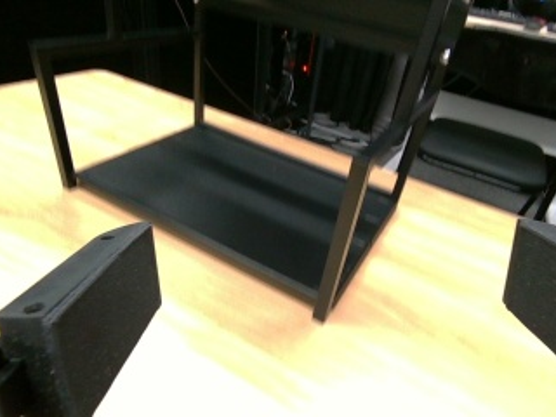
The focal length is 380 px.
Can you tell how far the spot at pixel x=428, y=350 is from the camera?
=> 0.261 m
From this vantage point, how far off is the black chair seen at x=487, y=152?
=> 1.066 m
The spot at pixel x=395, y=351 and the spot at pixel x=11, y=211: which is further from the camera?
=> the spot at pixel x=11, y=211
